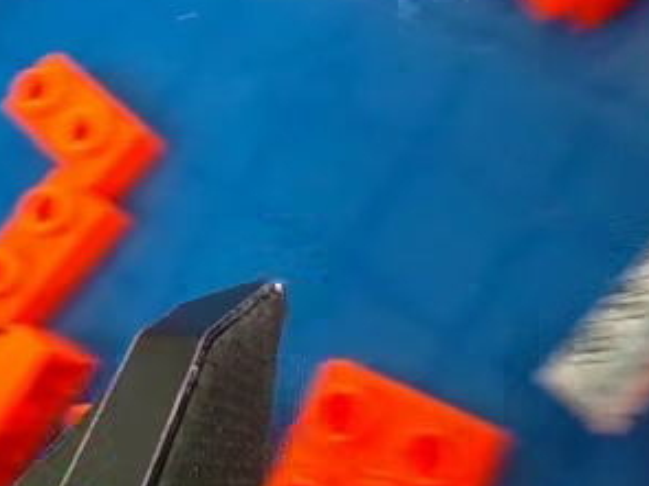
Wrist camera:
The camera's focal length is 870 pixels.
The spot at x=91, y=69 appears at a camera distance of 19 cm.
Checking the spot at x=1, y=69 against the spot at x=375, y=42, the one with less depth is the spot at x=375, y=42.
The camera sees the spot at x=408, y=137 at a depth of 16 cm.
